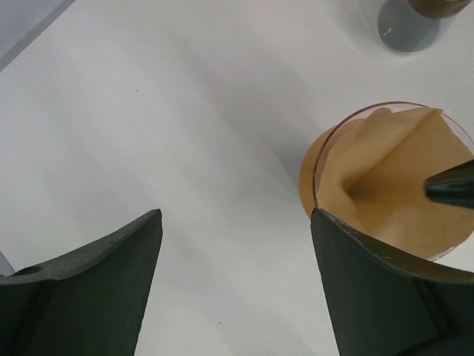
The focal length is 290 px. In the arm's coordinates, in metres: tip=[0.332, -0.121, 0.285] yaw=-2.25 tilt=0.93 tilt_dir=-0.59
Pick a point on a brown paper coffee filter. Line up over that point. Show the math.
Brown paper coffee filter: at (378, 165)
Going straight down, the gripper lands at: (261, 201)
Gap right in the image ~ 0.100 m
Gap up in the image ~ 0.032 m
Image right, in the arm's axes = (cos(yaw), sin(yaw)) = (cos(-2.25), sin(-2.25)) = (-0.628, -0.778)
Image up, in the arm's axes = (-sin(yaw), cos(yaw)) = (0.778, -0.628)
Move = gap right * image right + gap up * image up = 0.100 * (-0.628, -0.778) + 0.032 * (0.778, -0.628) = (-0.038, -0.098) m
Goal = tip + move = (0.332, -0.121) + (-0.038, -0.098) = (0.294, -0.219) m
Length of the move = sqrt((-0.038)**2 + (-0.098)**2) = 0.105 m
Lined up before the move (within 0.02 m)? 0.105 >= 0.02, so no
